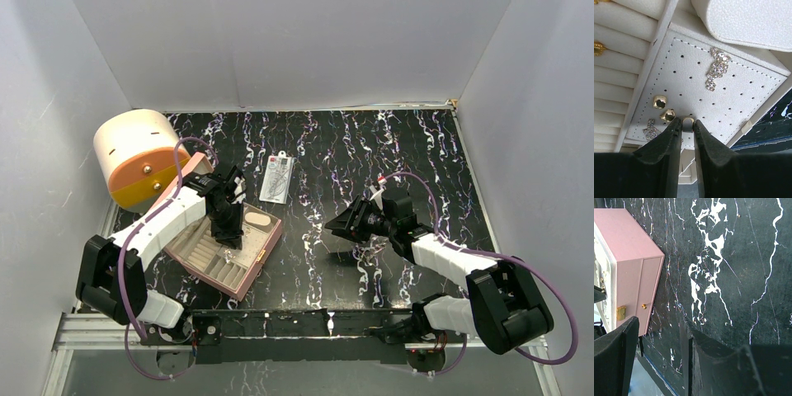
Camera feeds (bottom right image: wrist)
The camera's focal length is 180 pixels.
In the photo, the box at pixel column 632, row 247 is found to the left of the gripper.
